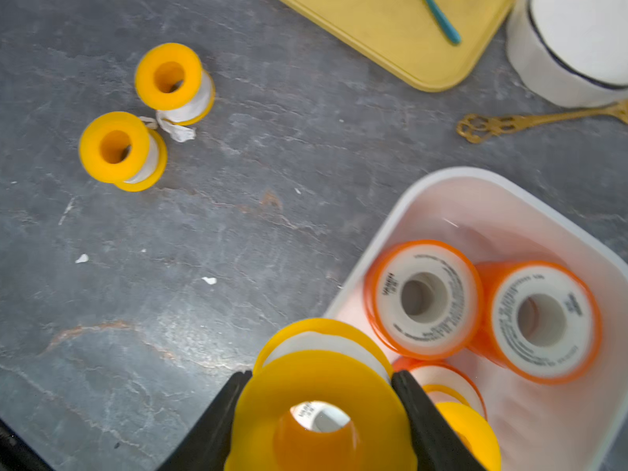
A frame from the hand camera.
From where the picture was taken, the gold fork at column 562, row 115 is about 0.22 meters away.
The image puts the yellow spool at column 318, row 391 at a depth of 0.07 meters.
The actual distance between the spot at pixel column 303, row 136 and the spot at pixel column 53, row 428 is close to 0.31 meters.
